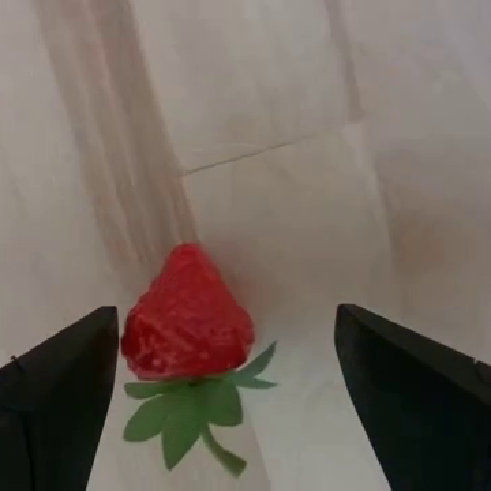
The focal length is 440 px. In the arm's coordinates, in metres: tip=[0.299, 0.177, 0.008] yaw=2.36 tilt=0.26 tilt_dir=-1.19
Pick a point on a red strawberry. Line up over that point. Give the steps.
Red strawberry: at (187, 330)
Going straight down, the gripper lands at: (226, 322)
Offset right in the picture ≈ -0.007 m
Offset up in the picture ≈ 0.003 m
Picture right, in the arm's axes = (cos(yaw), sin(yaw)) = (cos(2.36), sin(2.36)) = (-0.710, 0.704)
Picture up, in the arm's axes = (-sin(yaw), cos(yaw)) = (-0.704, -0.710)
Move = offset right × picture right + offset up × picture up = -0.007 × (-0.710, 0.704) + 0.003 × (-0.704, -0.710) = (0.003, -0.007) m
New position = tip + move = (0.299, 0.177) + (0.003, -0.007) = (0.302, 0.170) m
Length of the move = √(0.003² + (-0.007)²) = 0.008 m
Lined up to begin with (within 0.02 m)? 0.008 < 0.02, so yes
